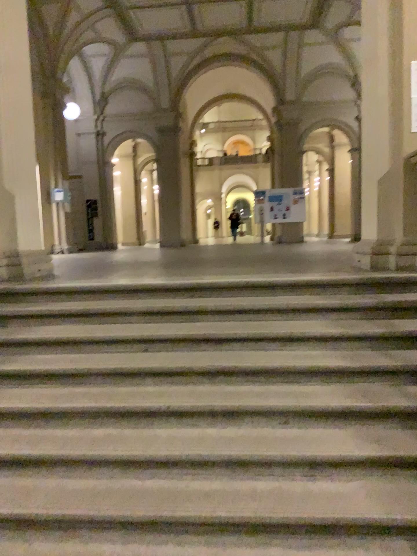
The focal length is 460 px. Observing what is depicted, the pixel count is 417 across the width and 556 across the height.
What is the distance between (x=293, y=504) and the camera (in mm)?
2158

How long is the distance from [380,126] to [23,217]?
362cm

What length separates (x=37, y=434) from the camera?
8.31ft

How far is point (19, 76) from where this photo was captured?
473cm

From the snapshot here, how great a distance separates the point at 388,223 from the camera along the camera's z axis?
432cm

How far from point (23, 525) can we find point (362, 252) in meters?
3.41

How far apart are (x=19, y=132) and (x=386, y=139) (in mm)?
3593

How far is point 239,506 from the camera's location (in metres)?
2.18

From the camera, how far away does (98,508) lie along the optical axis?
2.25 metres

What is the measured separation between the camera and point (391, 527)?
2.15 m

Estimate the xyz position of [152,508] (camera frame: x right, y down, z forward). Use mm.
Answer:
(-269, 1144, 2232)

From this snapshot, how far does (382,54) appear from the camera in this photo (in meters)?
4.20

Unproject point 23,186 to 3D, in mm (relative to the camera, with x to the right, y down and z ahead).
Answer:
(-1886, -874, 4734)

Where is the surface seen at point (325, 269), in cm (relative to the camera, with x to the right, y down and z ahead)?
(104, -2, 405)

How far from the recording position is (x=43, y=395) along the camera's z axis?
9.28 feet
